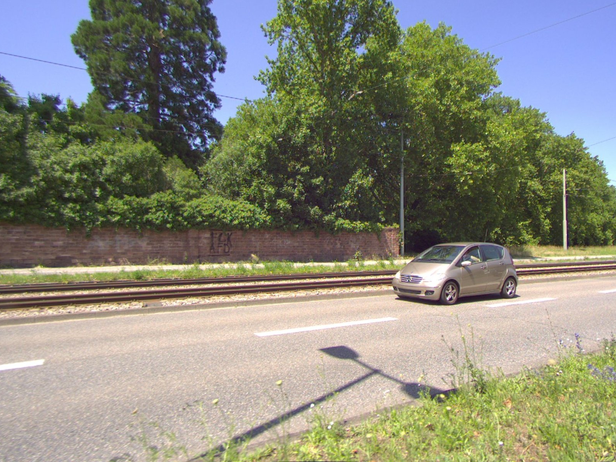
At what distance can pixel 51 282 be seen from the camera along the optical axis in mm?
12405

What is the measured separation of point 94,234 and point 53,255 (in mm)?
1962

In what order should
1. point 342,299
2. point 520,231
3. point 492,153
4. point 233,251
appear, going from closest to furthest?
point 342,299, point 233,251, point 492,153, point 520,231

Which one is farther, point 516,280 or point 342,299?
point 516,280

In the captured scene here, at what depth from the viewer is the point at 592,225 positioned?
76737mm

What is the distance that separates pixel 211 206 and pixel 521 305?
16.9m

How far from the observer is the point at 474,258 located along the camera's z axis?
10265mm

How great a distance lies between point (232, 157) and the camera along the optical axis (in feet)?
82.1

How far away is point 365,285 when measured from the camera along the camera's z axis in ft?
38.4

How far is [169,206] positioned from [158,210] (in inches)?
25.4

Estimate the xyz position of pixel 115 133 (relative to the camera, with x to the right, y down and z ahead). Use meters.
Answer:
(-11.57, -5.61, 23.15)

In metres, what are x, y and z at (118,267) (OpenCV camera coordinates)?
(-7.67, 1.43, 15.51)

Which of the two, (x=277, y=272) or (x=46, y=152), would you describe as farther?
(x=46, y=152)

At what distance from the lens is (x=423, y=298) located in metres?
9.70

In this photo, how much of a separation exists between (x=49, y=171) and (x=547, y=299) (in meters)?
20.8

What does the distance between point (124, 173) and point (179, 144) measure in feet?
23.8

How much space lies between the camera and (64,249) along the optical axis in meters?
18.9

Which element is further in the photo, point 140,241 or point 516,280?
point 140,241

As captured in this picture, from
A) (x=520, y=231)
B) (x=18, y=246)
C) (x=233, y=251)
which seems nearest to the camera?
(x=18, y=246)

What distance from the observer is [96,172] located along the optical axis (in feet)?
64.0

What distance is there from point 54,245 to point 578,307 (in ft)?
69.2

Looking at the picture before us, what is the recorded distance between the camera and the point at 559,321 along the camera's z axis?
6836 millimetres

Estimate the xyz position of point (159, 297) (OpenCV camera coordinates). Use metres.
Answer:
(-3.47, 1.49, 8.96)
